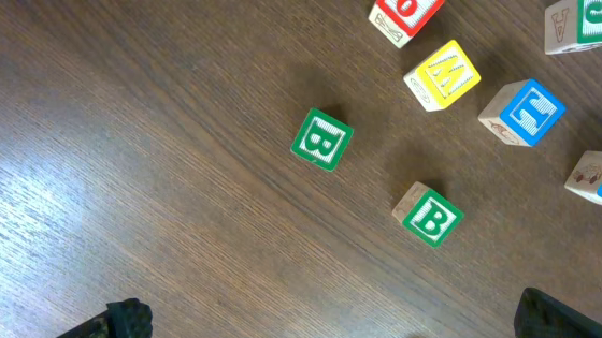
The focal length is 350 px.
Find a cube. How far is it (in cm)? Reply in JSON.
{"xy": [586, 23], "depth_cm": 20.5}
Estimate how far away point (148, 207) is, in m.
0.26
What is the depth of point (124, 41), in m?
0.23
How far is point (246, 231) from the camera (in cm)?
25.8
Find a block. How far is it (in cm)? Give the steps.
Pixel: (524, 111)
Edge pixels: (498, 92), (545, 133)
Span in the image = sqrt((545 - 498)^2 + (133 - 92)^2) = 62 px
Actual span: about 4.0 cm
Distance = focal length * actual span / span in the image = 350 * 4.0 / 62 = 22.6 cm
